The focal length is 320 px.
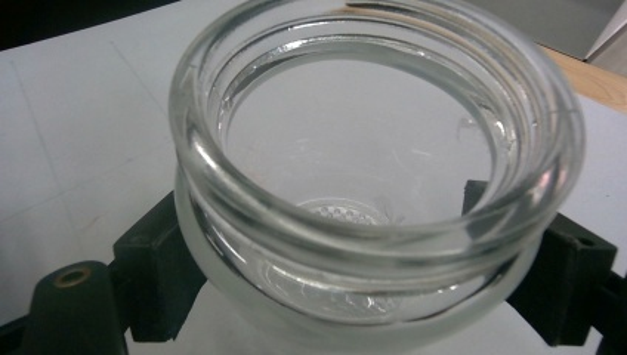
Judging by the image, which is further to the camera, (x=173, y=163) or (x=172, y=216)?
(x=173, y=163)

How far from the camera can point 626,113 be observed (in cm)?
28.8

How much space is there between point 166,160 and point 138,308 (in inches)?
7.74

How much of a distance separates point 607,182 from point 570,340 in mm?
214

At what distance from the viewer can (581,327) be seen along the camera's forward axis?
6.9 centimetres

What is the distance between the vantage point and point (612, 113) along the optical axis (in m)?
0.266

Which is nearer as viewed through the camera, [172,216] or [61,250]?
[172,216]

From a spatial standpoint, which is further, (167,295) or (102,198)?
(102,198)

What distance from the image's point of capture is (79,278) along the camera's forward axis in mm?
61

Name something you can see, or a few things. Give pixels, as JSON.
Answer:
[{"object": "clear glass jar", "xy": [370, 148]}]

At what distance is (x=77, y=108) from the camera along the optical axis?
0.286 m

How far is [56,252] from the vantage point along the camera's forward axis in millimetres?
199

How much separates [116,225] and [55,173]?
7.8cm

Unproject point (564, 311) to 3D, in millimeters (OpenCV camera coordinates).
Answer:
(53, 28, 68)

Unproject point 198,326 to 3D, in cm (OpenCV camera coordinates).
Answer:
(-5.8, 7.6, 16.3)

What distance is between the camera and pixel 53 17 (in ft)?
1.260

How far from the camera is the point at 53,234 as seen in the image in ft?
0.678

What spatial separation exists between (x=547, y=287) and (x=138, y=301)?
8.9cm
